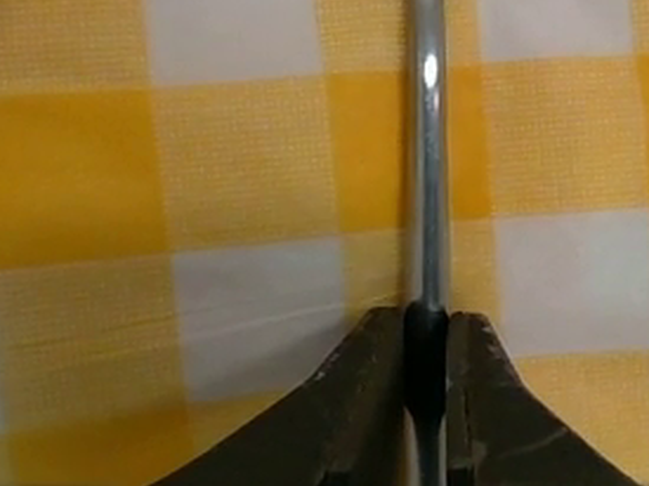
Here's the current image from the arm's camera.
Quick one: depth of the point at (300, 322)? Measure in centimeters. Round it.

roughly 15 centimeters

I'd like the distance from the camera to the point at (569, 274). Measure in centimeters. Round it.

roughly 14 centimeters

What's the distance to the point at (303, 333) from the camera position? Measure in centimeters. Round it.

roughly 15 centimeters

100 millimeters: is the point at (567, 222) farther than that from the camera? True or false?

true

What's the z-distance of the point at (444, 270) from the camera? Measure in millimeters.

roughly 144 millimeters

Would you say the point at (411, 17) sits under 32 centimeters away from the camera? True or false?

true

